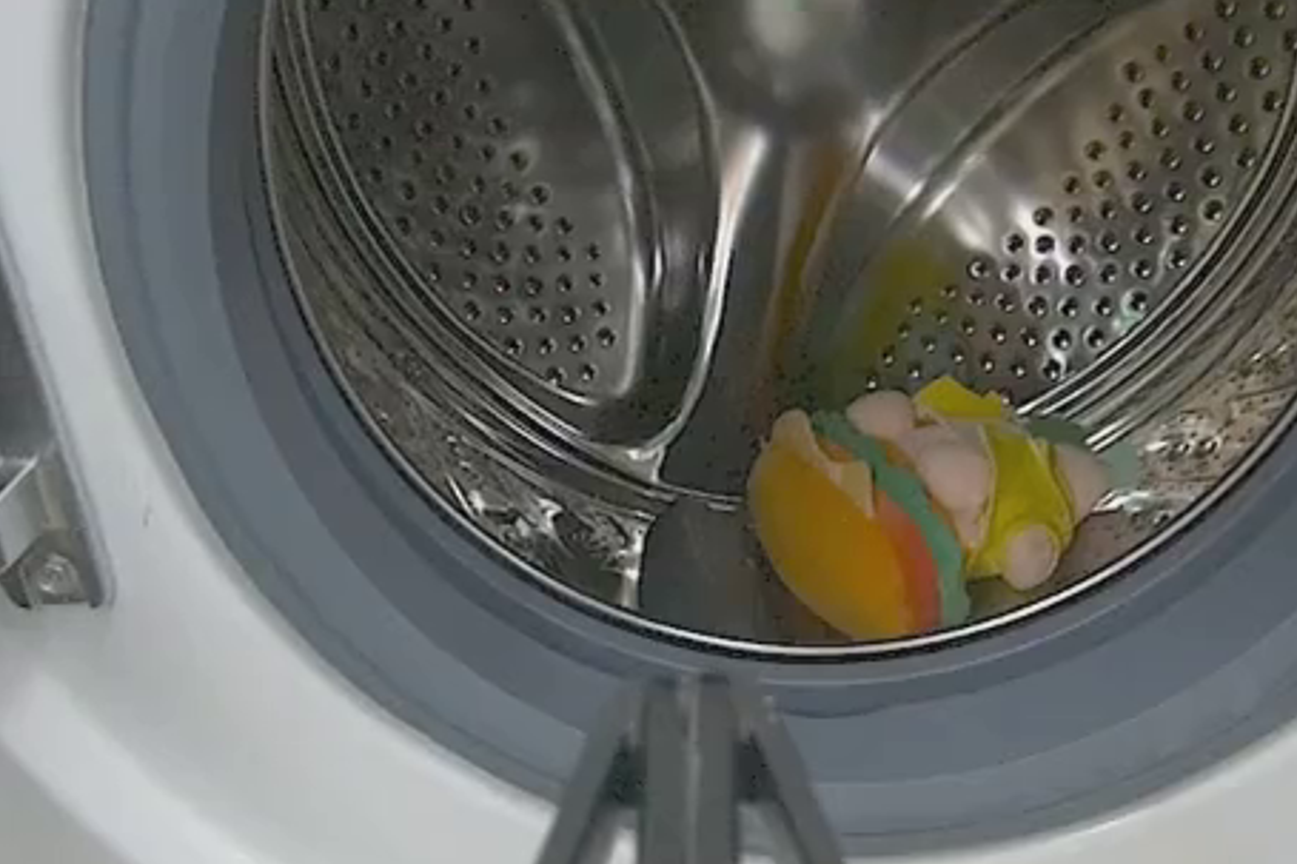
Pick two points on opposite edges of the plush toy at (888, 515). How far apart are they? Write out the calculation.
Physical span ~ 16.5 cm
Edge pixels: (765, 544), (1103, 465)
Span in the image = sqrt((1103 - 765)**2 + (544 - 465)**2) = 347 px
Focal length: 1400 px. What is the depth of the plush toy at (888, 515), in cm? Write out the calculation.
Depth = focal length * physical span / span in the image = 1400 * 16.5 / 347 = 66.6 cm
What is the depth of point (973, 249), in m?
0.71
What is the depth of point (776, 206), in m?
0.70
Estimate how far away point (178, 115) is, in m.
0.30
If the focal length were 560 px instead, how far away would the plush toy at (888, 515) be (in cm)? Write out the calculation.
Depth = focal length * physical span / span in the image = 560 * 16.5 / 347 = 26.6 cm
